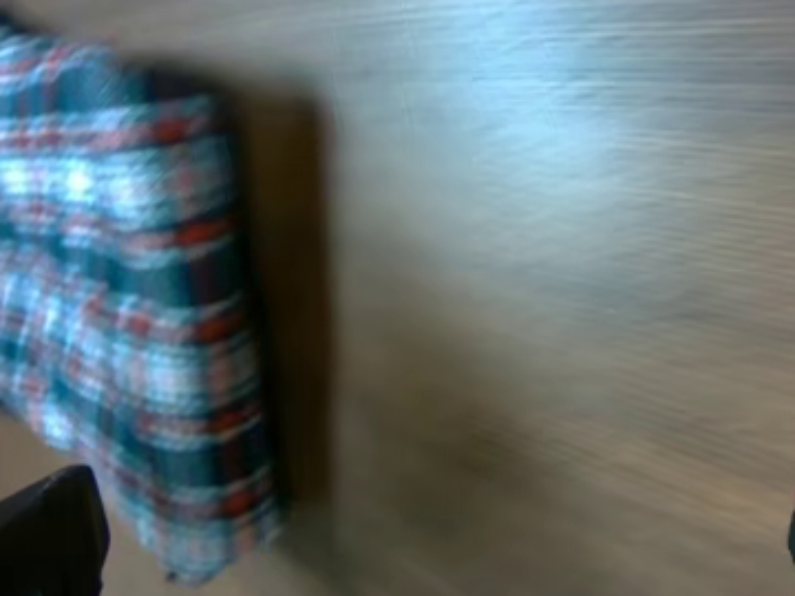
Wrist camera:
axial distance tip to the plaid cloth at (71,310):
9.0 in
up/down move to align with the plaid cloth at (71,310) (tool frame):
Down: 4.0 in
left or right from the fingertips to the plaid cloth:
Left
